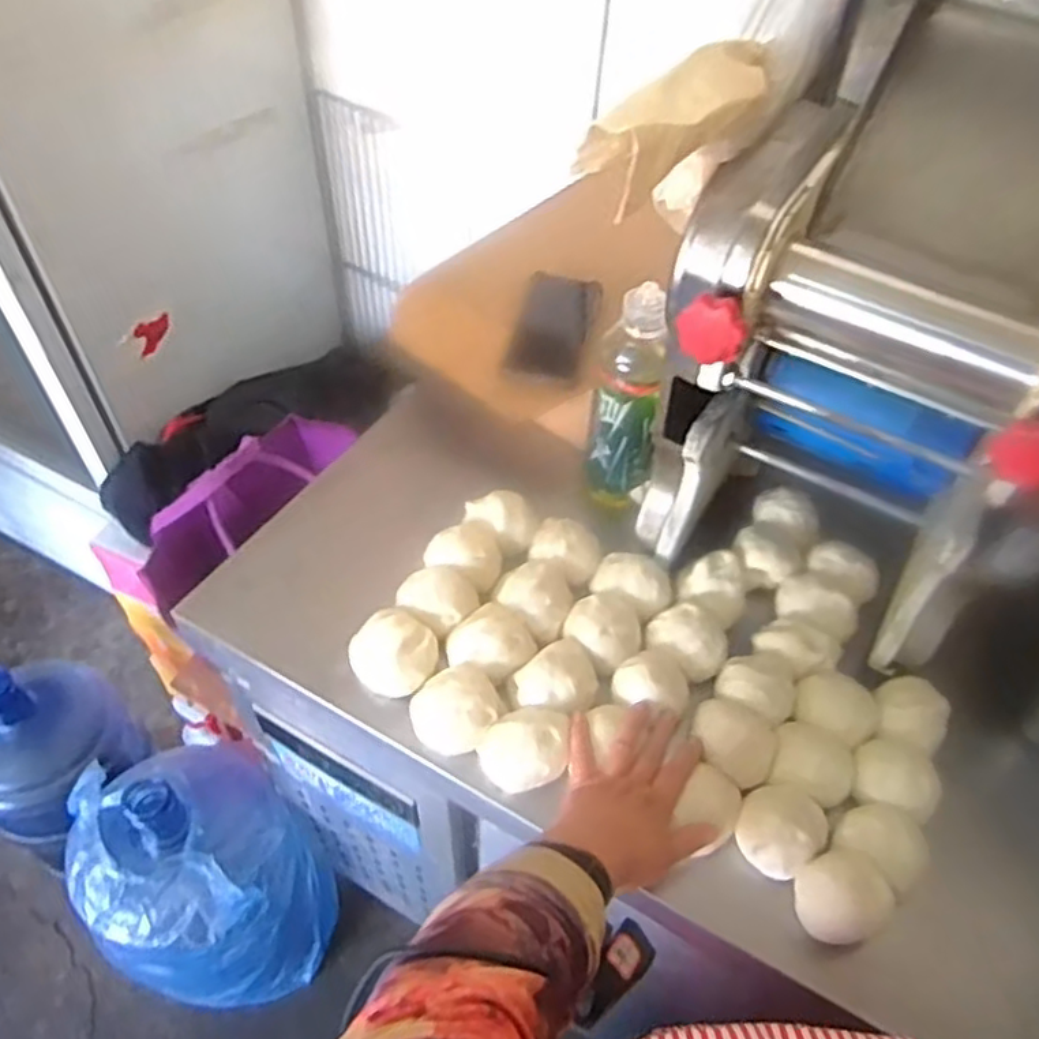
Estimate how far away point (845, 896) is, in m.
0.60
